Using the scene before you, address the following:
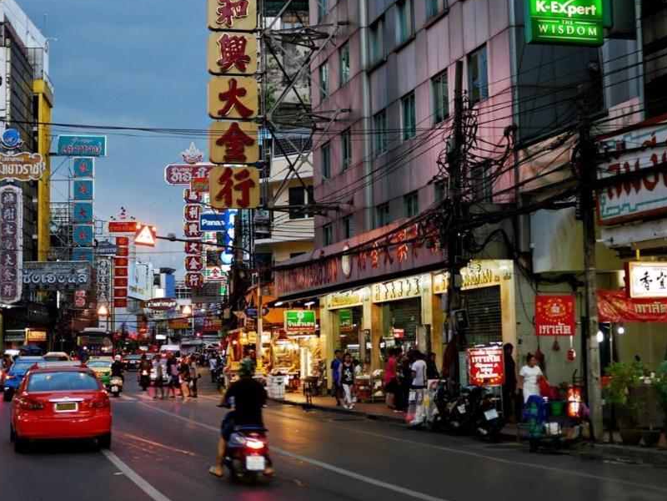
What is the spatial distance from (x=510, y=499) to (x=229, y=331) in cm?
6152

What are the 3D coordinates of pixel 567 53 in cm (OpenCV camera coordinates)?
(641, -538, 2933)

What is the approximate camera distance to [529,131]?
29.3 m

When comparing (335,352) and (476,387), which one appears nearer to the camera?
(476,387)

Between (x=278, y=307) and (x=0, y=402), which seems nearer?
(x=0, y=402)

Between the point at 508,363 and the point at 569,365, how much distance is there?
7.49ft

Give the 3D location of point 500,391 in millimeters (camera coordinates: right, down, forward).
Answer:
(4074, 3422, 26269)

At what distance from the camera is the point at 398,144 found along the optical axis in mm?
37731

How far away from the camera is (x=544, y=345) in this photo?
90.9 ft

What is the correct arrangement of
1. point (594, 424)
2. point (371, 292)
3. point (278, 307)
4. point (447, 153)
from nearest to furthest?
point (594, 424)
point (447, 153)
point (371, 292)
point (278, 307)

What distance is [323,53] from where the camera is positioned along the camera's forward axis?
46.8 metres

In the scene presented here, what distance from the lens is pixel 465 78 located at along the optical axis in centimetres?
3236

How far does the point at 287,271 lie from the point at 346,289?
736cm

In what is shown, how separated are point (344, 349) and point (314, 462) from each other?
24.8 metres

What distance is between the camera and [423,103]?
3547cm

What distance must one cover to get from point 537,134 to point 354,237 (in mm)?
14505

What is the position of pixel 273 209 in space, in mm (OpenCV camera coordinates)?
(-2538, -1734, 44800)

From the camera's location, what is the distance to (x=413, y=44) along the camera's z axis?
3669cm

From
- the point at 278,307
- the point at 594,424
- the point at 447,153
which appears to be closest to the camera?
the point at 594,424

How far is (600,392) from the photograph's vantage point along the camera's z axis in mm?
21167

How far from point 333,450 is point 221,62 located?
24.4 metres

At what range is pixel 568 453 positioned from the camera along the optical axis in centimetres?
1997

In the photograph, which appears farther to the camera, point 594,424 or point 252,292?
point 252,292
